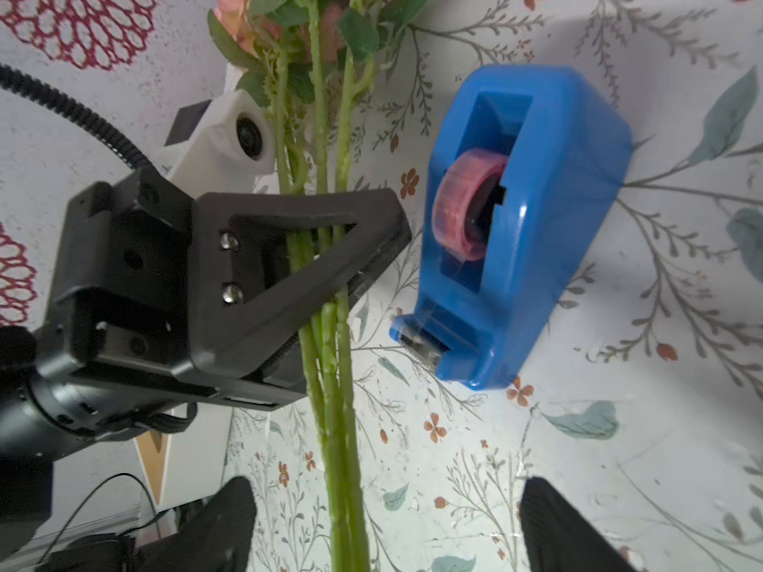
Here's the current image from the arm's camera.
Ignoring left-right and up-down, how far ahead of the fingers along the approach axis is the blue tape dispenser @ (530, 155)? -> 0.058 metres
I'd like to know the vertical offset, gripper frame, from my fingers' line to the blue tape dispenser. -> Up 0.076 metres
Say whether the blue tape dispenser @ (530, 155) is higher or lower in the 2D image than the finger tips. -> Higher
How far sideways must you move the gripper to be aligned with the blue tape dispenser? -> Right 0.044 metres
